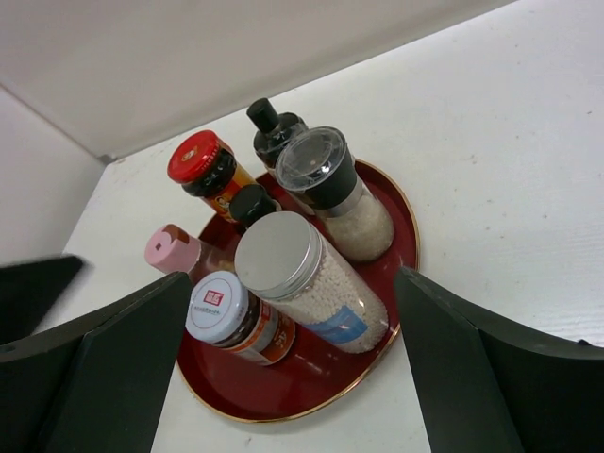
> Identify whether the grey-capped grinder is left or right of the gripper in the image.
Right
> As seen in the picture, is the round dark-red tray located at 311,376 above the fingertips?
No
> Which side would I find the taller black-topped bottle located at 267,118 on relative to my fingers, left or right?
Left
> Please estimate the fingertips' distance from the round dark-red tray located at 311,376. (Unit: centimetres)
Approximately 22.0 cm
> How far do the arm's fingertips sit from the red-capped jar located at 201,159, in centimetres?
Approximately 25.6 cm
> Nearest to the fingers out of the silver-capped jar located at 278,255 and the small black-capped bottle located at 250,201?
The silver-capped jar
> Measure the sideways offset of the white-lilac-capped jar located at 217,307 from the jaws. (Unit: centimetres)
Left: 6.6 cm
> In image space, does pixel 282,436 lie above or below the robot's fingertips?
Below
